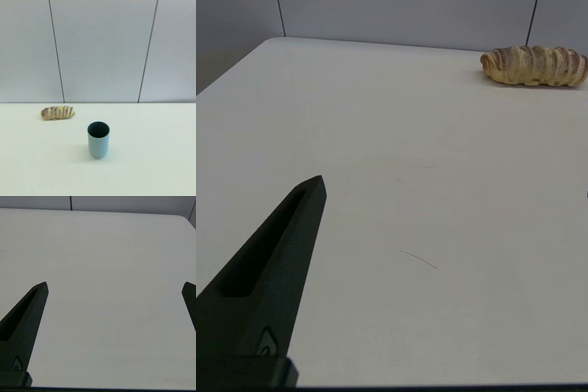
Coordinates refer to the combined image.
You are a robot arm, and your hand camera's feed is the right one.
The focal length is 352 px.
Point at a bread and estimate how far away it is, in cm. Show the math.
Position in the image: (535, 65)
Opposite edges: (534, 86), (535, 45)
Apparent span = √((535 - 534)² + (86 - 45)²) = 41 px
True span ≈ 5.4 cm
Depth = focal length × true span / apparent span = 352 × 5.4 / 41 = 46.4 cm
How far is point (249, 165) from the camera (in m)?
0.317
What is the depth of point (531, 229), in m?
0.276
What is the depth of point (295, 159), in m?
0.327
